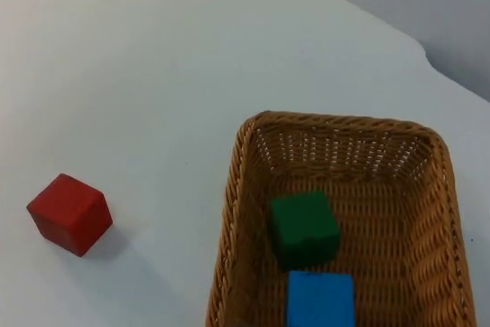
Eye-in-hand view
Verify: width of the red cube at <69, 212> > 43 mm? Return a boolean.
true

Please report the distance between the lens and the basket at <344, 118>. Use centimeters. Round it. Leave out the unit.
53

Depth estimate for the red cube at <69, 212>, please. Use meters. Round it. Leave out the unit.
0.50

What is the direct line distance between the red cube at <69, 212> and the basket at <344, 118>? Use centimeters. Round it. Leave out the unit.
27

